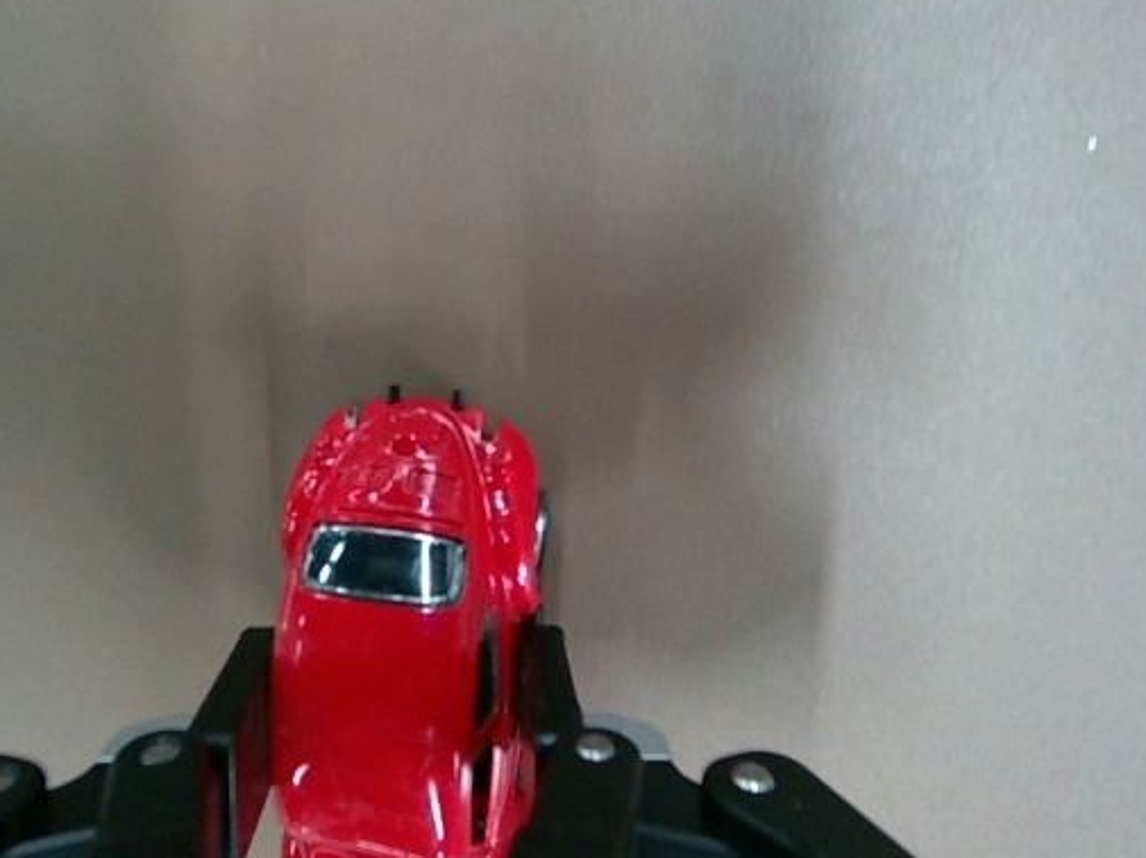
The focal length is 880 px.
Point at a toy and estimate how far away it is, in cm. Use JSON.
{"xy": [398, 584], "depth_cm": 13.3}
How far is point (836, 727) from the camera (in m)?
0.160
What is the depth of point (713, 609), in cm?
16.2
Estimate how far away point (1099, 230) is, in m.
0.133
